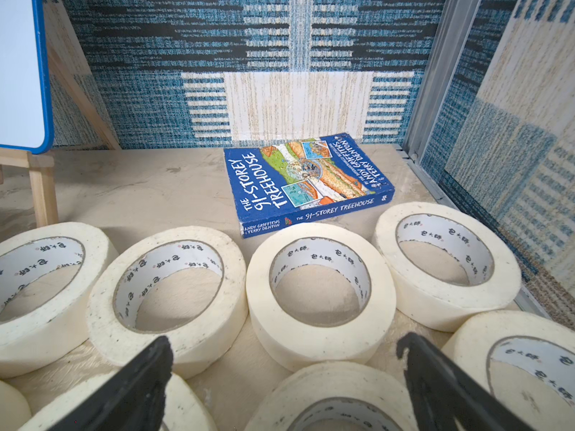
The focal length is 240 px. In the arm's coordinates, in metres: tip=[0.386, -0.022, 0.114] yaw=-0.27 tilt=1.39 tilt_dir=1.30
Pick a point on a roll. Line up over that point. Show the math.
Roll: pixel (438, 302)
Going straight down, the gripper lands at: (289, 410)
Offset right in the image: about 0.112 m
Offset up in the image: about 0.065 m
Image right, in the arm's axes = (cos(yaw), sin(yaw)) = (cos(-0.27), sin(-0.27)) = (0.964, -0.267)
Image up, in the arm's axes = (-sin(yaw), cos(yaw)) = (0.267, 0.964)
Move = offset right * image right + offset up * image up = 0.112 * (0.964, -0.267) + 0.065 * (0.267, 0.964) = (0.125, 0.033) m
Goal = tip + move = (0.386, -0.022) + (0.125, 0.033) = (0.511, 0.011) m
Length of the move = sqrt(0.125^2 + 0.033^2) = 0.129 m
Already lined up (within 0.02 m)? 0.129 >= 0.02, so no
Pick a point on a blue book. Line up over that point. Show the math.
Blue book: pixel (301, 181)
Going straight down, the gripper lands at: (289, 410)
Offset right in the image: about 0.012 m
Offset up in the image: about 0.225 m
Image right, in the arm's axes = (cos(yaw), sin(yaw)) = (cos(-0.27), sin(-0.27)) = (0.964, -0.267)
Image up, in the arm's axes = (-sin(yaw), cos(yaw)) = (0.267, 0.964)
Move = offset right * image right + offset up * image up = 0.012 * (0.964, -0.267) + 0.225 * (0.267, 0.964) = (0.072, 0.214) m
Goal = tip + move = (0.386, -0.022) + (0.072, 0.214) = (0.458, 0.192) m
Length of the move = sqrt(0.072^2 + 0.214^2) = 0.226 m
Already lined up (within 0.02 m)? 0.226 >= 0.02, so no
